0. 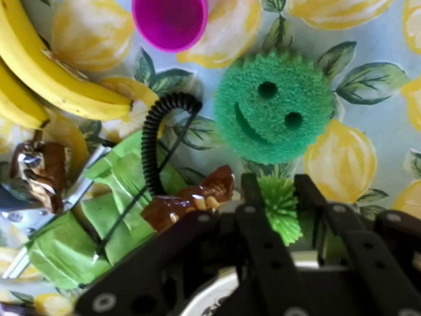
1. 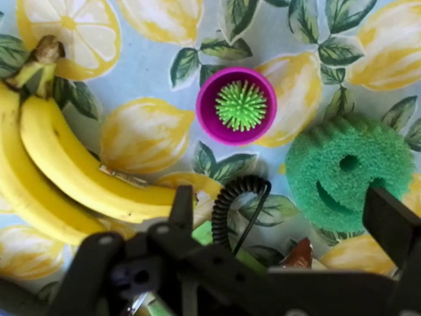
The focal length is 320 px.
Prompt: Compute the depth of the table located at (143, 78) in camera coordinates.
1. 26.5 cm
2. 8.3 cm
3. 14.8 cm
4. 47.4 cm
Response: 1.

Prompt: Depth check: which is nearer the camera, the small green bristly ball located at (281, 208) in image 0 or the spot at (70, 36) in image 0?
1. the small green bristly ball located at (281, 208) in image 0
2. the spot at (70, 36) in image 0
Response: 1.

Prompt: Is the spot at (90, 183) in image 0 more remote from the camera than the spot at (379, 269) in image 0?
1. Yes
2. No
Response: 1.

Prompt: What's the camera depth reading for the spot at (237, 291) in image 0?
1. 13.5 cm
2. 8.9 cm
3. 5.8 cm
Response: 2.

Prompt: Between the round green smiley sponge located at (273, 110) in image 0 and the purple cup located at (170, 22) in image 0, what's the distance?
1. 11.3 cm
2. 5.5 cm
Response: 1.

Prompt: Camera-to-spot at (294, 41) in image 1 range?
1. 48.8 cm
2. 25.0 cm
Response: 2.

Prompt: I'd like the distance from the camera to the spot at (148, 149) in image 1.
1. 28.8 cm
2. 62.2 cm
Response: 1.

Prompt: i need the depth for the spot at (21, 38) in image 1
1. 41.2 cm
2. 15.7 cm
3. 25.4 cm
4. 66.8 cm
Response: 3.

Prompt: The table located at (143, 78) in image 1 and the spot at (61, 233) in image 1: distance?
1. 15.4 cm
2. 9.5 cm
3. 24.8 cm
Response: 1.

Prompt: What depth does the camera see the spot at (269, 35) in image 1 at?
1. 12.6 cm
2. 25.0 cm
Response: 2.

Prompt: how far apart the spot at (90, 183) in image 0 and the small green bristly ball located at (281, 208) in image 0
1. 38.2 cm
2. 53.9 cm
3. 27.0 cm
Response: 3.

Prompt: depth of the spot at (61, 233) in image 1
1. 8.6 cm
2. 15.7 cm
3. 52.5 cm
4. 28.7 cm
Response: 4.

